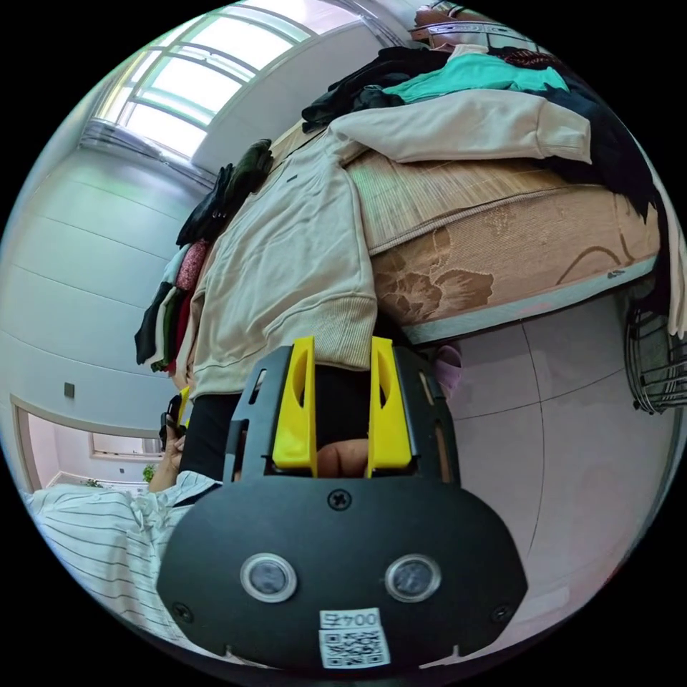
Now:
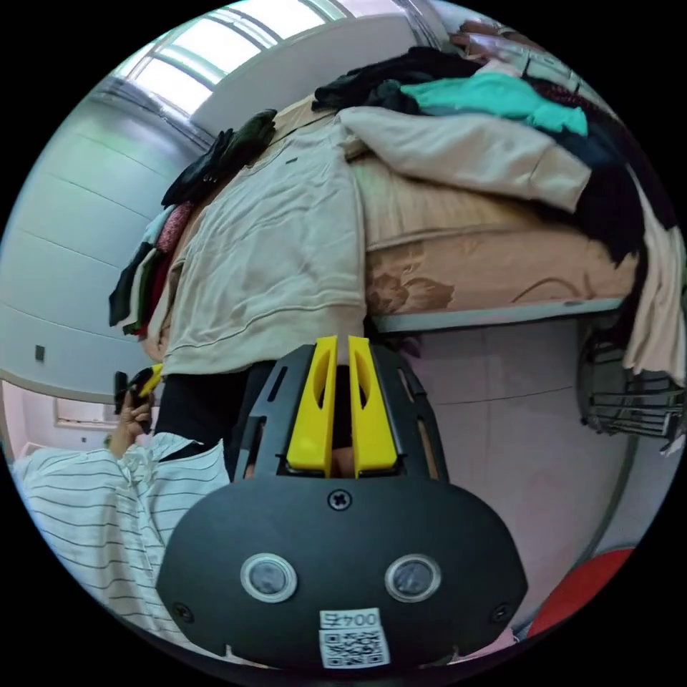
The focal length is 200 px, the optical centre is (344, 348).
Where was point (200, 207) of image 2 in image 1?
[214, 242]
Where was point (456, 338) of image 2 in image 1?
[495, 338]
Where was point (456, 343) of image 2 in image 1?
[496, 344]
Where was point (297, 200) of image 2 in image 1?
[298, 213]
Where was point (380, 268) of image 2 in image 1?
[404, 268]
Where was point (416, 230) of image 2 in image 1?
[437, 216]
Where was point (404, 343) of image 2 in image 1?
[441, 352]
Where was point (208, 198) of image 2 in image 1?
[221, 232]
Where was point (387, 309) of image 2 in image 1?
[419, 316]
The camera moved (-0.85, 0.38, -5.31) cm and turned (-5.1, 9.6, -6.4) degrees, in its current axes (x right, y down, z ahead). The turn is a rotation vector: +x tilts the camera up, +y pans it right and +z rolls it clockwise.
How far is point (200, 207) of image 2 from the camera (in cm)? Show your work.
Same point in image 1: (214, 242)
Lens distortion: too large to triangulate
Estimated depth ≈ 81.3 cm
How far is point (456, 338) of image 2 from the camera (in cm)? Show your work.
Same point in image 1: (495, 338)
Lens distortion: too large to triangulate
Estimated depth ≈ 83.7 cm
